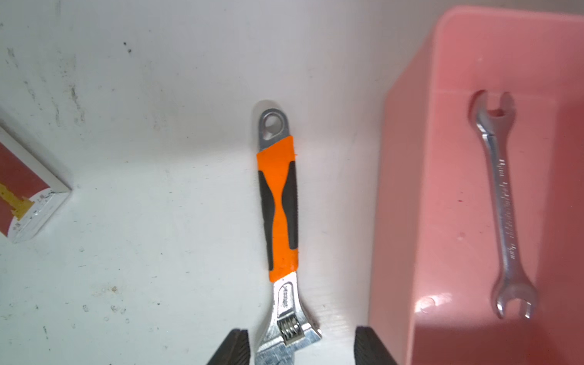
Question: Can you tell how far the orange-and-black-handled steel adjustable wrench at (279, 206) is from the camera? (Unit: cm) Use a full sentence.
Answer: Looking through the camera, the orange-and-black-handled steel adjustable wrench at (279, 206) is about 18.9cm away.

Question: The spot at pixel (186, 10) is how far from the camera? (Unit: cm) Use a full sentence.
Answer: The range from the camera to the spot at pixel (186, 10) is 19.8cm.

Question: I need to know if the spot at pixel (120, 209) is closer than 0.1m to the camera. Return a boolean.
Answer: False

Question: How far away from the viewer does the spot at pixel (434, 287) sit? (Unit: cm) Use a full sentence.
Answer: The distance from the camera to the spot at pixel (434, 287) is 20.6cm.

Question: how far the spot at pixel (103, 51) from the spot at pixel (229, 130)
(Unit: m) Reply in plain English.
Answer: Straight-line distance, the spot at pixel (103, 51) to the spot at pixel (229, 130): 0.105m.

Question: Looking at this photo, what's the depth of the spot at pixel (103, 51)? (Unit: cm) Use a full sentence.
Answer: The range from the camera to the spot at pixel (103, 51) is 20.1cm.

